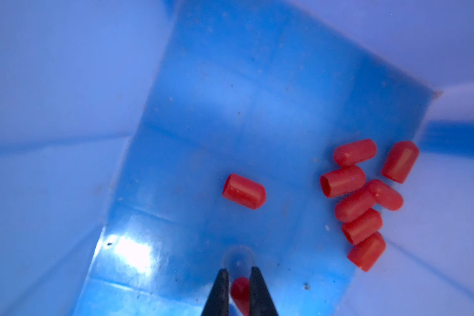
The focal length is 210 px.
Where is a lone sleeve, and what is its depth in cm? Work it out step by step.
Location: (244, 191)
Edge pixels: (225, 183), (265, 200)
Size in pixels = sqrt((265 - 225)^2 + (200 - 183)^2) = 43 px
True size ≈ 2.0 cm
Distance from the camera = focal length * true size / size in pixels = 210 * 2.0 / 43 = 9.8 cm
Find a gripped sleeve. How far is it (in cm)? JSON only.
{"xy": [241, 293], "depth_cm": 10.0}
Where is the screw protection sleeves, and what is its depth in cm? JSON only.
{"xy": [359, 199], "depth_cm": 10.3}
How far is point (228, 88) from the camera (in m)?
0.094
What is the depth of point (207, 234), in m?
0.102
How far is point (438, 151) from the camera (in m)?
0.098
